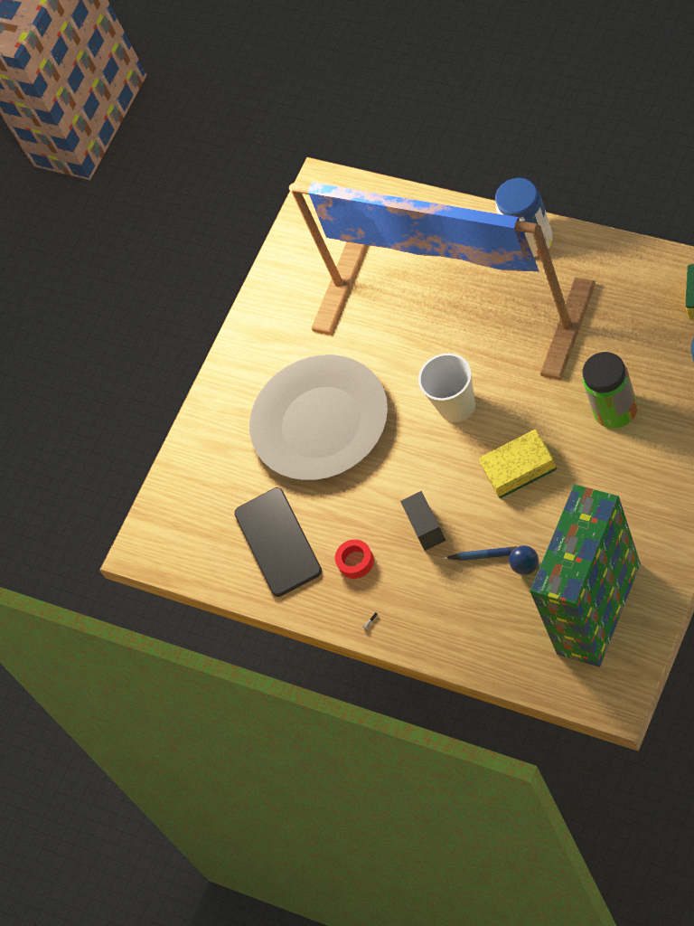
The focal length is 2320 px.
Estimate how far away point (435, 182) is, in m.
4.47
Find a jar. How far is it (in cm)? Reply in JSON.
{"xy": [609, 390], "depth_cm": 307.4}
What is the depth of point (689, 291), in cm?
319.4
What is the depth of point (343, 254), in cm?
339.8
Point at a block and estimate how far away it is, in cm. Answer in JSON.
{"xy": [423, 520], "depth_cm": 312.2}
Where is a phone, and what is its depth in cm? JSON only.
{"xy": [277, 542], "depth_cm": 320.3}
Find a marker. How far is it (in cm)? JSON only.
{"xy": [482, 553], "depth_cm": 311.3}
